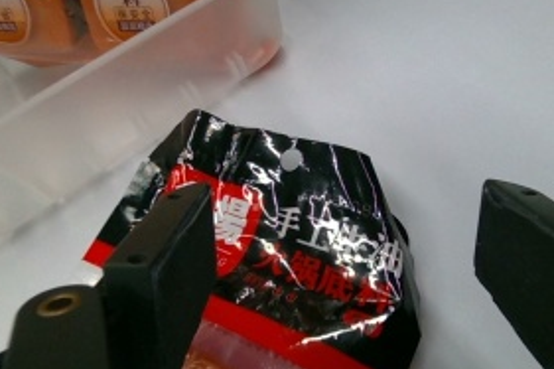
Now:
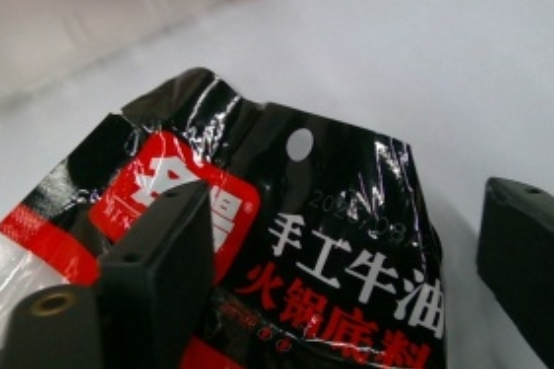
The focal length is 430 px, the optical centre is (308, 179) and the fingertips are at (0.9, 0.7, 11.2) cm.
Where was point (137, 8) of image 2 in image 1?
[179, 101]
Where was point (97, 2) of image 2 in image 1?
[153, 102]
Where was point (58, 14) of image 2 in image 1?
[126, 114]
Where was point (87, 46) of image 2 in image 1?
[147, 132]
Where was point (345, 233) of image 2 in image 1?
[329, 215]
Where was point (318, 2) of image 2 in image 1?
[308, 76]
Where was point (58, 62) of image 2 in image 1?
[129, 146]
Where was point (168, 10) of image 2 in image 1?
[201, 100]
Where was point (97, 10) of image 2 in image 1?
[153, 107]
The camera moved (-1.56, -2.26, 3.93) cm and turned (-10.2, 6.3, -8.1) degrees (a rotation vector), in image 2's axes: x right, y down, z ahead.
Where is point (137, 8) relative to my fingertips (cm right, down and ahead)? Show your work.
Match in image 1: (179, 101)
Lens distortion: small
Without the rotation = (179, 101) rotated by (10.2, -6.3, 8.1) degrees = (136, -10)
Shift in y = -10 − 8 = -18 px
Pixels from centre = -10 − 179 = -189 px
Depth = (focal length × move down − pixels from centre × move ahead) ÷ shift = (430 × (-2.26) − (-189) × 3.93) ÷ (-18) = (-971.8 − (-742.77)) ÷ (-18) = -229.03 ÷ (-18) = 12.7 cm
Right of the camera = (x − centre x) × depth ÷ focal length = (137 − 308) × 12.7 ÷ 430 = -5.1 cm
Down from the camera = (y − centre y) × depth ÷ focal length = (8 − 179) × 12.7 ÷ 430 = -5.1 cm
From the fingertips = (right, down, depth) − fingertips = (-5.1, -5.1, 12.7) − (0.9, 0.7, 11.2) = (-6.0, -5.8, 1.5) cm
Is that point where the fingertips would close? no
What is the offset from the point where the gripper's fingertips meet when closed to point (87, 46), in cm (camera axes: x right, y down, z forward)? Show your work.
Match in image 1: (147, 132)
Lens distortion: small
Without the rotation = (147, 132) rotated by (10.2, -6.3, 8.1) degrees = (97, 20)
Shift in y = 20 − 46 = -26 px
Pixels from centre = 20 − 179 = -159 px
Depth = (focal length × move down − pixels from centre × move ahead) ÷ shift = (430 × (-2.26) − (-159) × 3.93) ÷ (-26) = (-971.8 − (-624.87)) ÷ (-26) = -346.93 ÷ (-26) = 13.3 cm
Right of the camera = (x − centre x) × depth ÷ focal length = (87 − 308) × 13.3 ÷ 430 = -6.8 cm
Down from the camera = (y − centre y) × depth ÷ focal length = (46 − 179) × 13.3 ÷ 430 = -4.1 cm
From the fingertips = (right, down, depth) − fingertips = (-6.8, -4.1, 13.3) − (0.9, 0.7, 11.2) = (-7.7, -4.8, 2.1) cm
Is that point where the fingertips would close? no
